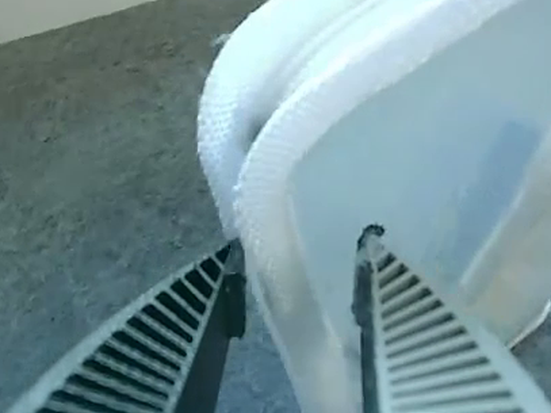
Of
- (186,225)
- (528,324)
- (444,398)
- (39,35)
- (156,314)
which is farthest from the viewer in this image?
(39,35)

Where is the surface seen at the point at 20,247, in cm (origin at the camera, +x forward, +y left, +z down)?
(35.0, 14.5, 2.3)

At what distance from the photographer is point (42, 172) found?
1.257 ft

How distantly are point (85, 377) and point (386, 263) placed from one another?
0.173 ft

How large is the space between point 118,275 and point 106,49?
0.200 m

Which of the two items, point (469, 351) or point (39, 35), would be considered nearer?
point (469, 351)

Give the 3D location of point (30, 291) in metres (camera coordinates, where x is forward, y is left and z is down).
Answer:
(0.332, 0.132, 0.046)

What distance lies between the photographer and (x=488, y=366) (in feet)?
0.293

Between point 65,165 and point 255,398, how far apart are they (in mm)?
195

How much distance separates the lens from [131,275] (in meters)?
0.330

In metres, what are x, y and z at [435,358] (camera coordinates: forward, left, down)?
(0.091, -0.023, 0.022)

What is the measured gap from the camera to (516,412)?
0.084 meters

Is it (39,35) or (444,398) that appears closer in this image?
(444,398)

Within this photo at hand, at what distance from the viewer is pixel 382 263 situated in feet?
0.358

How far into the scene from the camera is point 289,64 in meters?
0.112

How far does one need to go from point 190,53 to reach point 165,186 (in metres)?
0.122

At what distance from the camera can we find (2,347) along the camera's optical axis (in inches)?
12.38

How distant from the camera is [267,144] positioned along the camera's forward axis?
4.26 inches

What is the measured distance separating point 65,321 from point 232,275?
226 mm

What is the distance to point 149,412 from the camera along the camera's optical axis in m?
0.090

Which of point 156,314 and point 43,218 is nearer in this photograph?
point 156,314

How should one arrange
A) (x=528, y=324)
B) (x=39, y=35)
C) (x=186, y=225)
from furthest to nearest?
(x=39, y=35) → (x=186, y=225) → (x=528, y=324)
